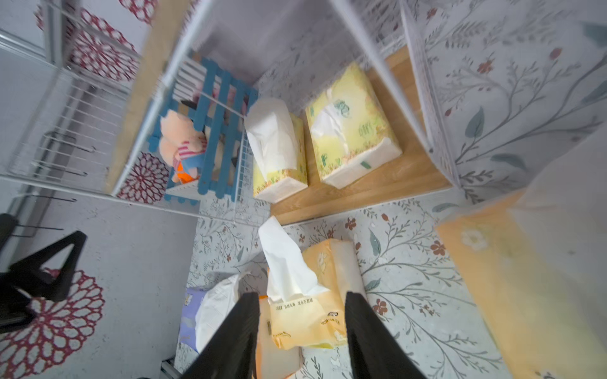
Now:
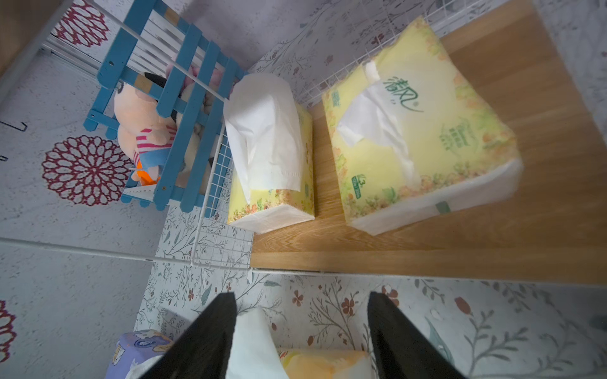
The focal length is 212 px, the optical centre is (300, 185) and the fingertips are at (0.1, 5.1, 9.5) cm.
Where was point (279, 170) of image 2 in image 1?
[283, 157]
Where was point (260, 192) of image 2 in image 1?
[272, 173]
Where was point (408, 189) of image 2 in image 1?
[345, 157]
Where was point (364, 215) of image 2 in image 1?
[328, 174]
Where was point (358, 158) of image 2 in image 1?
[323, 145]
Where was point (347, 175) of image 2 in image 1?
[319, 154]
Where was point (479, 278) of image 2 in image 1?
[388, 199]
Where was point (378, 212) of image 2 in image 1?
[334, 171]
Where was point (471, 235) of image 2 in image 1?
[385, 179]
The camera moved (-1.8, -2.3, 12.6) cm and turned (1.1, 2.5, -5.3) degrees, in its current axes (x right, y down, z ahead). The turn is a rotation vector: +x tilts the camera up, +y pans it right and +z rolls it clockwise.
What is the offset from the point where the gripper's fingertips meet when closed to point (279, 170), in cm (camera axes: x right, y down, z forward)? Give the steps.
Same point in image 1: (283, 157)
Lens distortion: small, but non-square pixels can throw off triangulation
Depth by eye ≈ 19.3 cm
Right of the camera = (x − centre x) × depth / focal length = (279 − 300) × 19.3 / 212 = -1.9 cm
Down from the camera = (y − centre y) × depth / focal length = (170 − 185) × 19.3 / 212 = -1.4 cm
From the fingertips = (right, down, depth) − fingertips = (-1.9, -1.4, 19.3) − (0.1, 5.1, 9.5) = (-2.0, -6.5, 9.8) cm
Between the fingers? no
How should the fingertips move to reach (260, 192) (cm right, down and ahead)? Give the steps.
Same point in image 1: (272, 173)
Lens distortion: small
Without the rotation = (272, 173) rotated by (-1.1, -2.5, 5.3) degrees = (264, 174)
Disparity in y = 174 − 192 = -18 px
Pixels from centre = 174 − 185 = -11 px
Depth = (focal length × move down − pixels from centre × move ahead) / disparity = (212 × (-2.3) − (-11) × 12.6) / (-18) = (-487.6 − (-138.6)) / (-18) = -349 / (-18) = 19.4 cm
Right of the camera = (x − centre x) × depth / focal length = (260 − 300) × 19.4 / 212 = -3.7 cm
Down from the camera = (y − centre y) × depth / focal length = (192 − 185) × 19.4 / 212 = 0.6 cm
From the fingertips = (right, down, depth) − fingertips = (-3.7, 0.6, 19.4) − (0.1, 5.1, 9.5) = (-3.8, -4.5, 9.9) cm
Between the fingers? no
